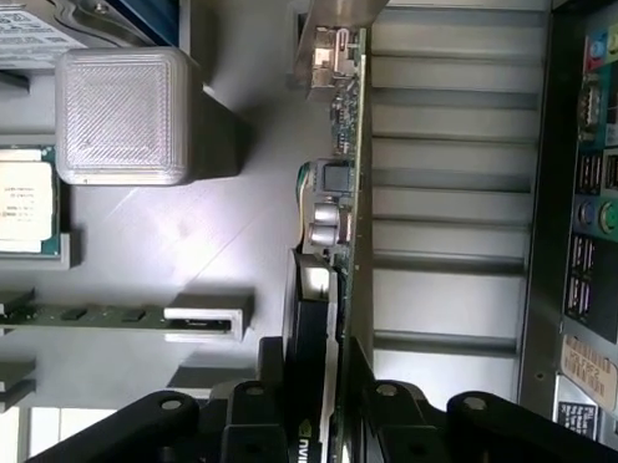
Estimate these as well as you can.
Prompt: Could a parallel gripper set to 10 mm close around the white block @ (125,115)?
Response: Nope.

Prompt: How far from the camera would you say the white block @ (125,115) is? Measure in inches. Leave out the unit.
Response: 3.9

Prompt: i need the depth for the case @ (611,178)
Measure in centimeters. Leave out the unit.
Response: 18.8

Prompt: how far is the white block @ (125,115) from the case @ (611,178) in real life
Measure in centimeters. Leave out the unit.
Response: 18.5

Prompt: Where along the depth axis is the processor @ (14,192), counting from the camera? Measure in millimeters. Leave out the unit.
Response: 232

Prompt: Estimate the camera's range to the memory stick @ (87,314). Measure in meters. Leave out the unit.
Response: 0.237

